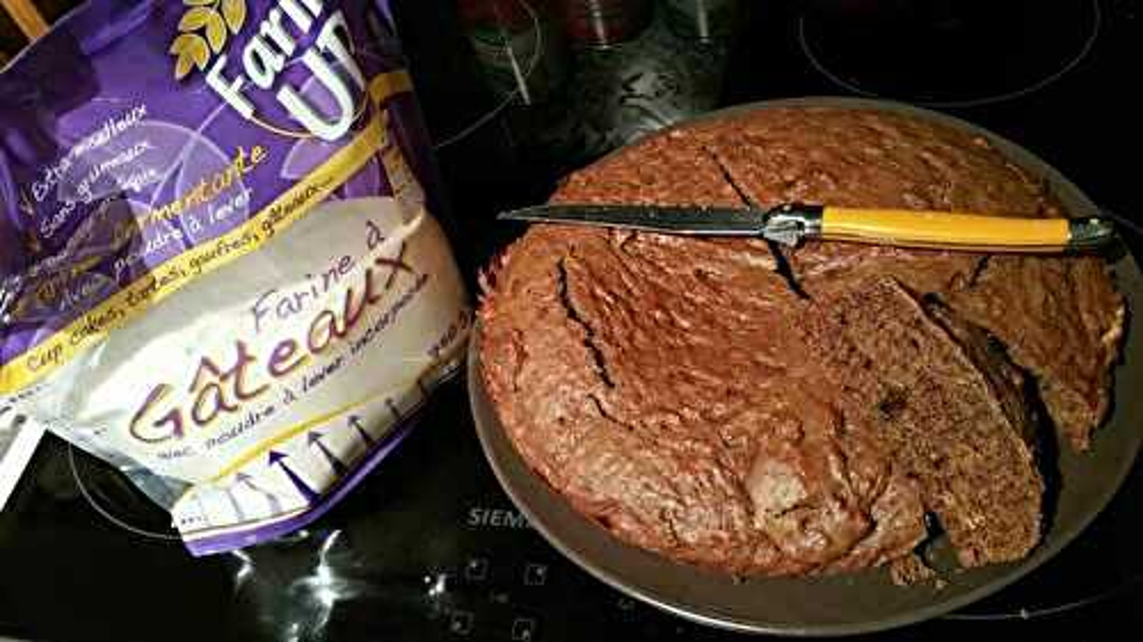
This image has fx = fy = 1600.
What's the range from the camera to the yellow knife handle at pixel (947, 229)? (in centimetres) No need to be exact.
The camera is 57cm from the yellow knife handle at pixel (947, 229).
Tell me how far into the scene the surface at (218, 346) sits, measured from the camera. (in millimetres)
It's about 606mm away.
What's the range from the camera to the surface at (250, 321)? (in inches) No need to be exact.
Estimated at 24in.
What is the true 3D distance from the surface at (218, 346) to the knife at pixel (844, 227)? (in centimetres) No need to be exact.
Looks like 24cm.
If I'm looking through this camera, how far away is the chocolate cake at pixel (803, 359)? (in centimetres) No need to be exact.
Around 57cm.
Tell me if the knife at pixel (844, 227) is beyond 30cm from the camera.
Yes.
